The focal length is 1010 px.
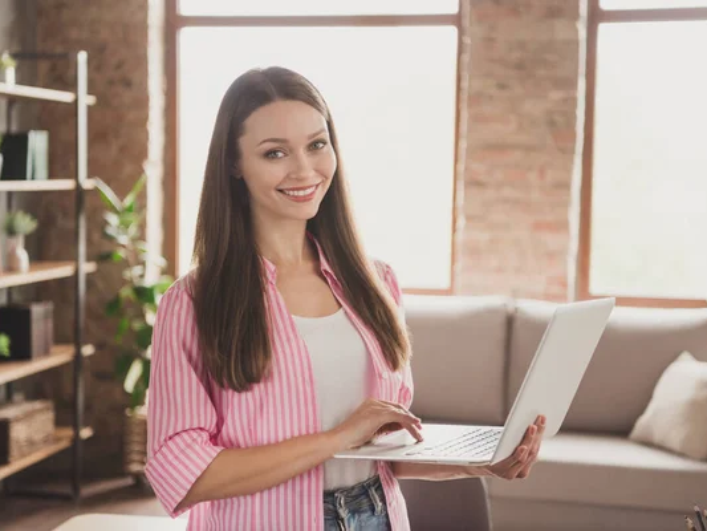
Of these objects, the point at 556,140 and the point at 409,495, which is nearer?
the point at 409,495

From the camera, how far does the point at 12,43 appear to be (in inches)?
192

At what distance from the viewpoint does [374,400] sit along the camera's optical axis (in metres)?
1.42

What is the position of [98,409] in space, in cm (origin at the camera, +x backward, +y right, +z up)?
(-516, -131, -74)

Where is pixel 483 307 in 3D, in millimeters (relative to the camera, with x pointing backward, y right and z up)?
(-4497, 579, -186)

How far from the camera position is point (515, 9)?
4745 mm

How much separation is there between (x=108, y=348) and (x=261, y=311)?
3.80m

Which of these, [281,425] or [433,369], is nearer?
[281,425]

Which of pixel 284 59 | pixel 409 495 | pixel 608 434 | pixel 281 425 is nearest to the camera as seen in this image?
pixel 281 425

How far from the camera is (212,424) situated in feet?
4.68

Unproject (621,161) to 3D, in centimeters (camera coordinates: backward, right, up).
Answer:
(-492, 131, 51)

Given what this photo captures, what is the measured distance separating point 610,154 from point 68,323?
112 inches

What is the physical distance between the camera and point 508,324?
4.48 meters

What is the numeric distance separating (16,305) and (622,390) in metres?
2.62

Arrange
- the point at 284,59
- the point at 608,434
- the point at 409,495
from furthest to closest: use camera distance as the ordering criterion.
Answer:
the point at 284,59
the point at 608,434
the point at 409,495

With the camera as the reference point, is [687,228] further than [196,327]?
Yes

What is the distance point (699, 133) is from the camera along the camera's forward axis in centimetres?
484

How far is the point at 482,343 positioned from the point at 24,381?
7.58ft

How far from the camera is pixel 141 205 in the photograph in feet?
16.6

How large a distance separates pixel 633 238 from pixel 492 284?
736 mm

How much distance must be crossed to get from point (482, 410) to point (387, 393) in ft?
9.36

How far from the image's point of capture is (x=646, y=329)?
14.2ft

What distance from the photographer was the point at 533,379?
1.39 metres
